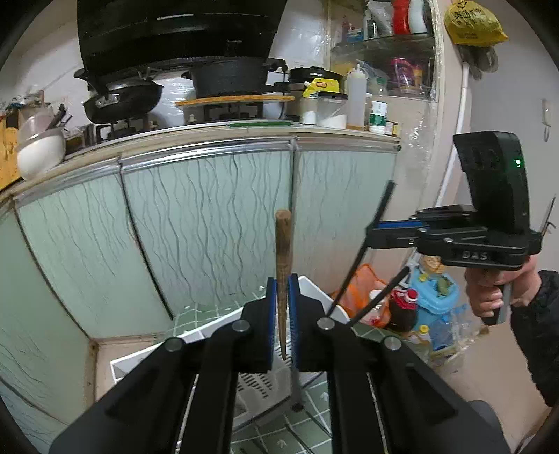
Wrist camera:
> I want to know how far the spot at (403, 164) is from the camera.
[1] 68.8 centimeters
[2] 103.6 centimeters
[3] 156.2 centimeters
1
> I want to know how far the spot at (135, 246) is from the camera.
[1] 87.9 centimeters
[2] 271.3 centimeters
[3] 154.4 centimeters
[4] 50.0 centimeters
4
> I want to know how far the spot at (443, 130) is from the camera.
[1] 49.4 centimeters
[2] 100.1 centimeters
1
> I want to know how far the spot at (160, 332) is from the camera.
[1] 45.3 centimeters
[2] 69.3 centimeters
2
> I want to know how far the spot at (256, 215) is from the camera.
[1] 60.6 centimeters
[2] 164.2 centimeters
[3] 36.8 centimeters
[4] 99.7 centimeters
1
> I want to know how far the spot at (179, 267) is from the camera.
[1] 12.7 centimeters
[2] 27.4 centimeters
[3] 59.2 centimeters
3
> What's the depth to the spot at (361, 188)?
[1] 33.8 centimeters
[2] 69.4 centimeters
2
